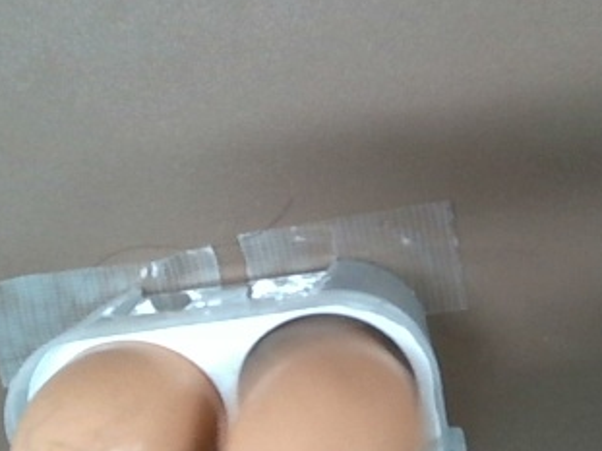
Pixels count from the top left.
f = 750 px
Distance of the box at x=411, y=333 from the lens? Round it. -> 17cm
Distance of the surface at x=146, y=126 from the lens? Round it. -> 20cm
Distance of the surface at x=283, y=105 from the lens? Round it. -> 19cm
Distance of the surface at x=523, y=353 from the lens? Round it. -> 20cm
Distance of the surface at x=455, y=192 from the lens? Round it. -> 19cm
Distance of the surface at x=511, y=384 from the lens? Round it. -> 20cm
